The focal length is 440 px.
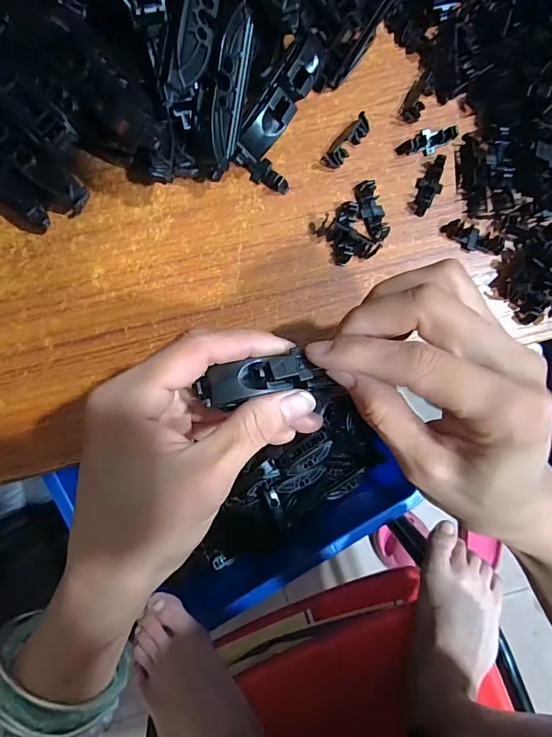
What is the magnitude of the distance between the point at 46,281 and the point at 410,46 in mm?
249

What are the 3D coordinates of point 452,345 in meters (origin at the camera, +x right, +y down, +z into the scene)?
(0.064, -0.008, 0.159)

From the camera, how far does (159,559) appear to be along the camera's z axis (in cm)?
15.5

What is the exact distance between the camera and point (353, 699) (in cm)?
40.2

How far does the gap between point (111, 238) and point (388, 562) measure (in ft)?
2.536

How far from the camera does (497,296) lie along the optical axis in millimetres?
255

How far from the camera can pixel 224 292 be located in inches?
9.62

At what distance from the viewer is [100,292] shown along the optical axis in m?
0.239

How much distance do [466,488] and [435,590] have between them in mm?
318

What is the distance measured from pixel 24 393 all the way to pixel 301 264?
165 millimetres

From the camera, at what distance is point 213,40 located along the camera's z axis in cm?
20.6

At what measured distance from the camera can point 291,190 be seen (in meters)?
0.249

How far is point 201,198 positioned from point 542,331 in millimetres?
211

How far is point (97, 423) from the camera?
155mm

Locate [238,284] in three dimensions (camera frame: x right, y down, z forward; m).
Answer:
(-0.021, -0.047, 0.245)

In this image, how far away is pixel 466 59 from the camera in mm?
248

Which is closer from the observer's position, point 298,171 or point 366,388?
point 366,388

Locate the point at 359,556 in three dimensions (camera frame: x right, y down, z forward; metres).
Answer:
(0.157, 0.354, 0.831)

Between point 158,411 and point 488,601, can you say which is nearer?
point 158,411

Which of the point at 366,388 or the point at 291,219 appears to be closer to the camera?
the point at 366,388

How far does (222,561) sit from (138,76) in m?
0.584

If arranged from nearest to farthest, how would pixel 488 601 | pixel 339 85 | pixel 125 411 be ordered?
pixel 125 411
pixel 339 85
pixel 488 601

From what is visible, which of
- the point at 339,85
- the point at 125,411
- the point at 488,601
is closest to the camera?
the point at 125,411
